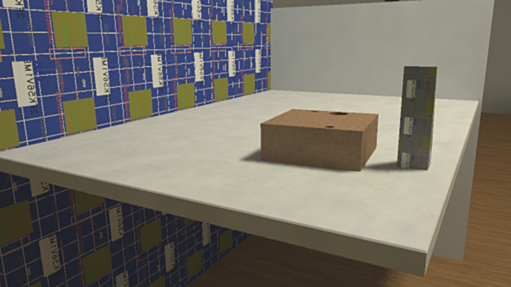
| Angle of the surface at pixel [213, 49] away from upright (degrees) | 0 |
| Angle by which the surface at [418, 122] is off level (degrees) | 90 |
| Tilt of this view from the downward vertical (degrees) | 76 |
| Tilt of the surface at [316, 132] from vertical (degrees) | 0 |
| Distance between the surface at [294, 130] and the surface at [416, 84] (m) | 0.207 |
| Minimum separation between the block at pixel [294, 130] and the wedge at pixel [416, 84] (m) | 0.050 |
